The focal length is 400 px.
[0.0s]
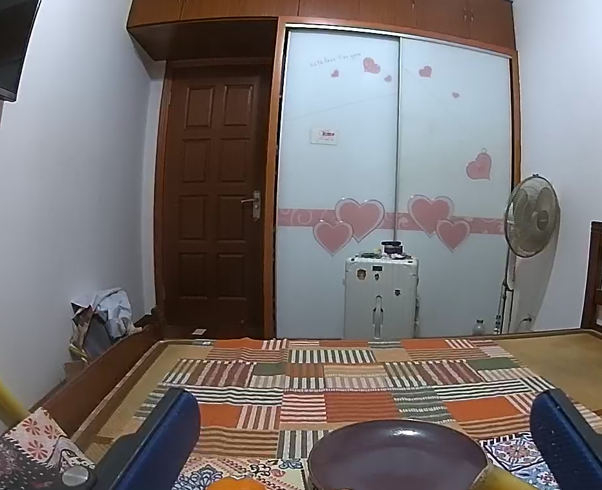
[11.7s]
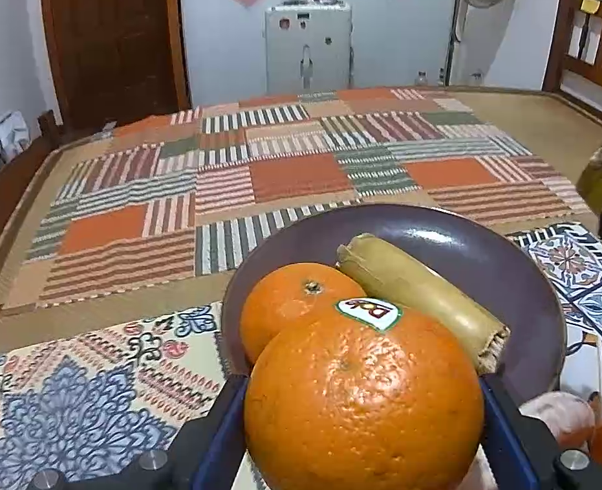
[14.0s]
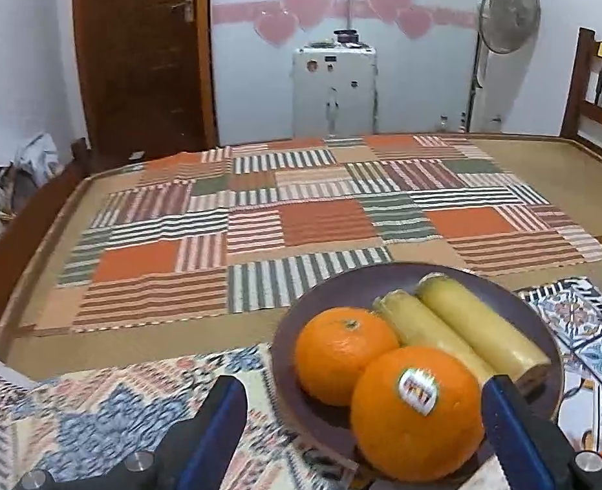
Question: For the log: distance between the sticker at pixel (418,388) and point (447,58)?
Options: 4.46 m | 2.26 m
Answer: 2.26 m

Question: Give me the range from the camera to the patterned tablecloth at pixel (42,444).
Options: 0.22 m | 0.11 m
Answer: 0.22 m

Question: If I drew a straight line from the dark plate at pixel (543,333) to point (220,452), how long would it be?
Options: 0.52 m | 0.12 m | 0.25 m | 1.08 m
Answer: 0.25 m

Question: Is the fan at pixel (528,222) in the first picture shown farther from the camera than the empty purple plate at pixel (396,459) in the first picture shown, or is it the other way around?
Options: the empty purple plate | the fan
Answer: the fan

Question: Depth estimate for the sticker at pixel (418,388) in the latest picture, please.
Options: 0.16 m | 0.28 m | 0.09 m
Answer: 0.16 m

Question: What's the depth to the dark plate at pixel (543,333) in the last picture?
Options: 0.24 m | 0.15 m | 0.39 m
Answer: 0.24 m

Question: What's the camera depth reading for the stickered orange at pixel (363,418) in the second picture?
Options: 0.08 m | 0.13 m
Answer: 0.08 m

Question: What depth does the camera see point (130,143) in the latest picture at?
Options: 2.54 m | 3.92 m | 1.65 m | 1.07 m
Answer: 2.54 m

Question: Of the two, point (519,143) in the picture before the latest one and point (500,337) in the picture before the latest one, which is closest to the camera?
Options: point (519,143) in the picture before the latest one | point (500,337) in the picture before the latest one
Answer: point (500,337) in the picture before the latest one

